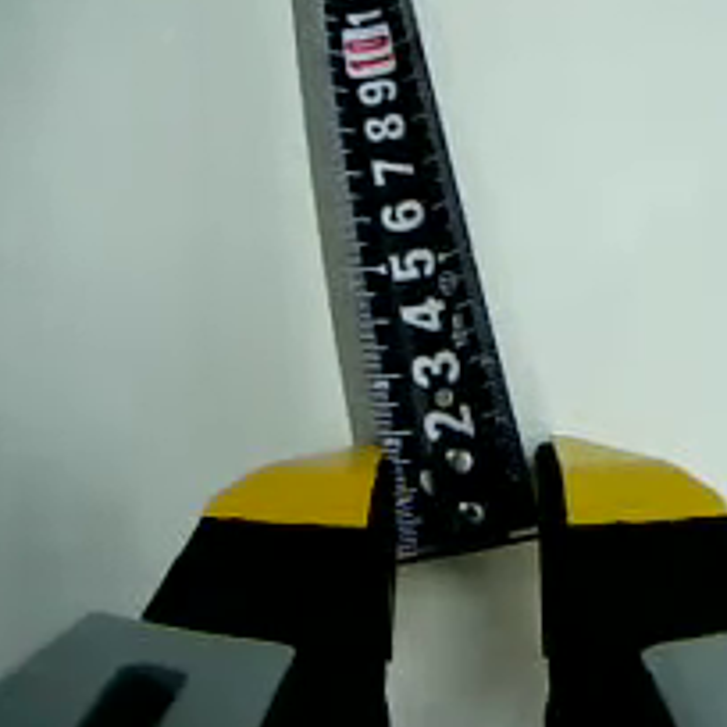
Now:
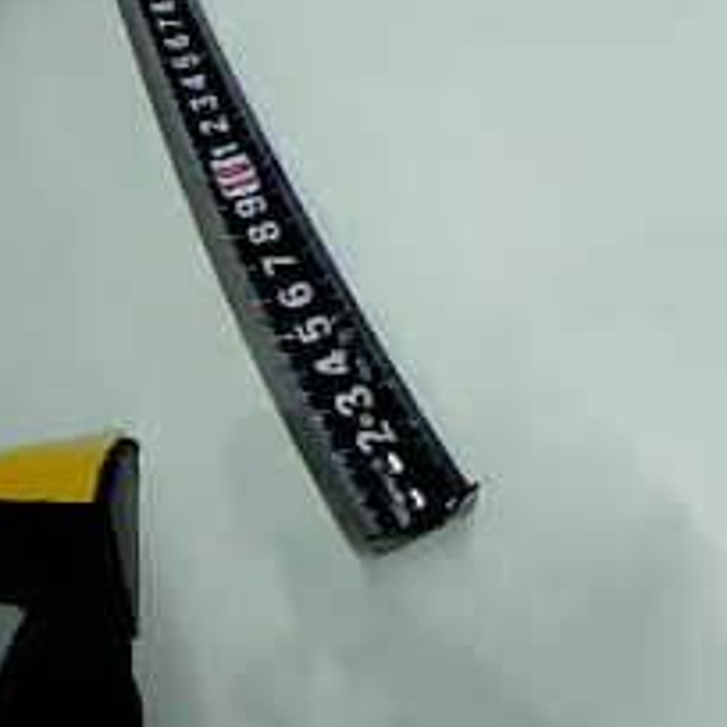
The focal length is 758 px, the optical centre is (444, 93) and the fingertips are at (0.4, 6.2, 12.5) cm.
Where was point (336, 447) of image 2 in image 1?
[396, 425]
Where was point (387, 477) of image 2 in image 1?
[448, 475]
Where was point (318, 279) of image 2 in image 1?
[434, 201]
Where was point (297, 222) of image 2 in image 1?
[425, 121]
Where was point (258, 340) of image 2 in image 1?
[337, 252]
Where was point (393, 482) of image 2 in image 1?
[454, 485]
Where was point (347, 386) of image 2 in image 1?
[433, 348]
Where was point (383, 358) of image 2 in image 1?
[484, 321]
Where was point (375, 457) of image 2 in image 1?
[441, 449]
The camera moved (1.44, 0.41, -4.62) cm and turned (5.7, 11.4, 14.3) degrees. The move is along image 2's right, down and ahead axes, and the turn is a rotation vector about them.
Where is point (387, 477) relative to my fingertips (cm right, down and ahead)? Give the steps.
In image 1: (448, 475)
Lens distortion: too large to triangulate
Estimated depth ≈ 14.1 cm
Right of the camera ≈ -1.2 cm
Down from the camera ≈ 7.9 cm
From the fingertips = (right, down, depth) − fingertips = (-1.2, 7.9, 14.1) − (0.4, 6.2, 12.5) = (-1.6, 1.7, 1.6) cm
Would closing now pinch that exact spot? no
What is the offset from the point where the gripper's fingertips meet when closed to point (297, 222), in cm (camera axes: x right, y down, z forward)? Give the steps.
In image 1: (425, 121)
Lens distortion: small
Corrected for the turn = (425, 121) rotated by (-5.7, -11.4, -14.3) degrees = (289, 221)
Shift in x = 289 − 297 = -8 px, too small to triangulate
Estimated depth ≈ 18.5 cm
Right of the camera = (x − centre x) × depth ÷ focal length = (297 − 444) × 18.5 ÷ 758 = -3.6 cm
Down from the camera = (y − centre y) × depth ÷ focal length = (222 − 93) × 18.5 ÷ 758 = 3.1 cm
From the fingertips = (right, down, depth) − fingertips = (-3.6, 3.1, 18.5) − (0.4, 6.2, 12.5) = (-4.0, -3.1, 6.0) cm
Would closing now pinch that exact spot? no
